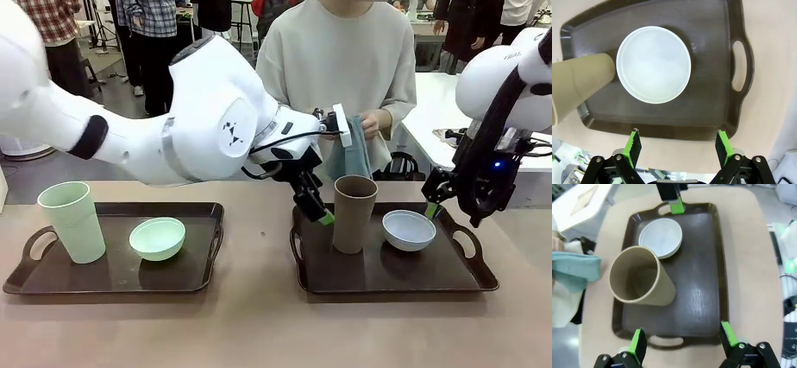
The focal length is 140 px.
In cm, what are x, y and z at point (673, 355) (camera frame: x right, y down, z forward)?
(-0.4, 18.6, 30.1)

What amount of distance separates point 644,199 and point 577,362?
1970 millimetres

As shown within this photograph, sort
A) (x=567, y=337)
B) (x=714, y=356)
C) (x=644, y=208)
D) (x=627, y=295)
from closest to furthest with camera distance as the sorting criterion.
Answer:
(x=627, y=295), (x=714, y=356), (x=644, y=208), (x=567, y=337)

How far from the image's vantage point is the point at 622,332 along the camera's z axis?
1.077 feet

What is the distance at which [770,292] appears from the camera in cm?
29.5

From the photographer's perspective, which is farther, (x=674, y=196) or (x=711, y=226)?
(x=711, y=226)

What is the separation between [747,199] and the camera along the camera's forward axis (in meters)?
0.384

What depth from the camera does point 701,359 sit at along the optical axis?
28.6cm

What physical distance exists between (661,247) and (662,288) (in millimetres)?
191

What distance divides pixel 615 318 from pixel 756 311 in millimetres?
355

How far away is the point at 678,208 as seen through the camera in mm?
231

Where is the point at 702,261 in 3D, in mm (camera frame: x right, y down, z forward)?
(70, -43, 351)

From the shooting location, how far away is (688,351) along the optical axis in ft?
0.977

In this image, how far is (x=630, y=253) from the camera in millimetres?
218

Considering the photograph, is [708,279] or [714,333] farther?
[708,279]

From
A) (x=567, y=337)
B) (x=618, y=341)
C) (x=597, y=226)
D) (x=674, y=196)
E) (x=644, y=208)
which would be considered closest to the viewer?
(x=674, y=196)

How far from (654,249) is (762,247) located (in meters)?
0.304

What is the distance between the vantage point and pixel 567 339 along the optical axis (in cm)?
135.7

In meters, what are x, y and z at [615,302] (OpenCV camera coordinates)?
(-0.157, 0.062, 0.345)

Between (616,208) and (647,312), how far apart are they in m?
0.445

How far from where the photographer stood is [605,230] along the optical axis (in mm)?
467

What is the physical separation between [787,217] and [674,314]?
76.78 inches

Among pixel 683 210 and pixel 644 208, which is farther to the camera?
pixel 644 208
